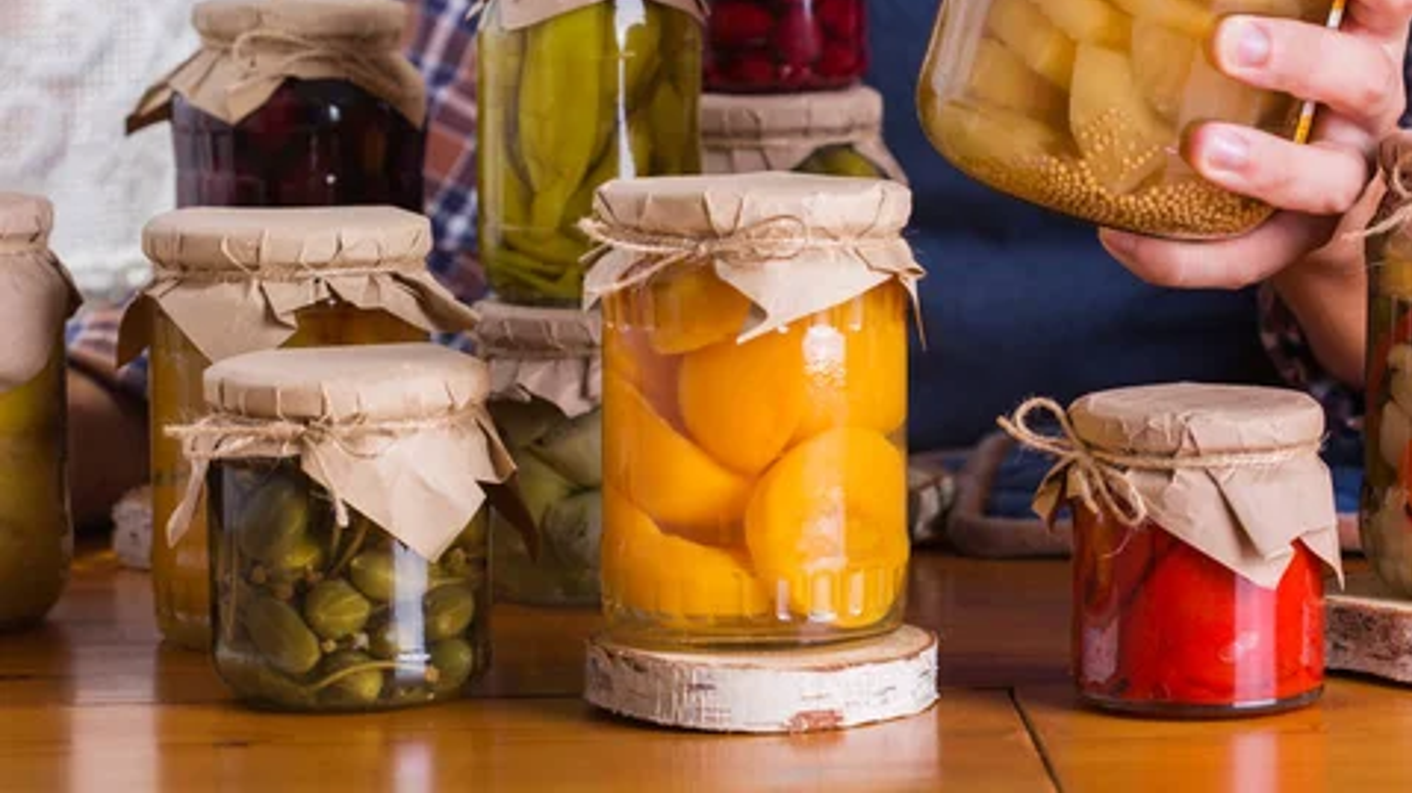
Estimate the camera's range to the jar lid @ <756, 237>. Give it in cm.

114.2 centimeters, roughly.

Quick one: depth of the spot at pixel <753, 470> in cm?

Somewhere near 114.2 centimeters.

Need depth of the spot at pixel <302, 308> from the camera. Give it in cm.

Maybe 123.3 centimeters.

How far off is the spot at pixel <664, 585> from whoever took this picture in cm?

115.5 centimeters, roughly.

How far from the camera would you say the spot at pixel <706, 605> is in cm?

Around 115.4 centimeters.

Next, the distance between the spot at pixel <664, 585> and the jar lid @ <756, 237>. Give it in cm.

Roughly 9.9 centimeters.

